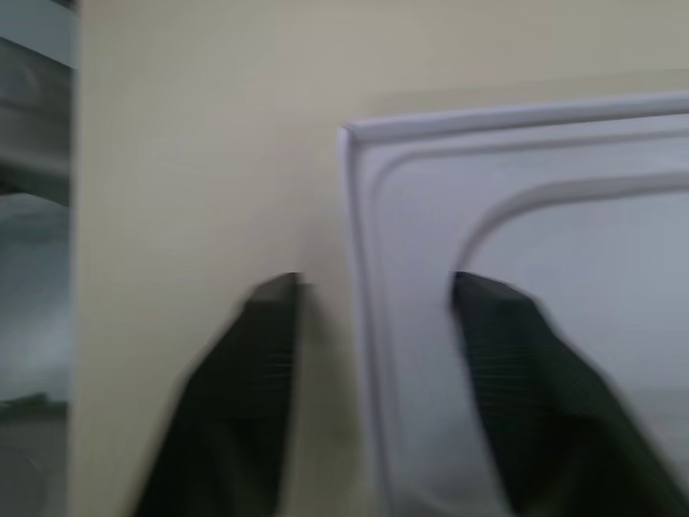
1. Determine whether the surface at (412, 407) is positioned farther from the camera than the surface at (649, 106). (yes/no)
No.
2. What distance separates the surface at (519, 156) from the camera? Report lengths in cm. Answer in a sentence.
The depth at the surface at (519, 156) is 10.7 centimeters.
3. The surface at (417, 261) is less than 20 centimeters from camera, true? (yes/no)
Yes.
4. How far does the surface at (496, 126) lie from the point of view of this shot? Report lengths in cm. Answer in a sentence.
The surface at (496, 126) sits 10.9 centimeters from the camera.
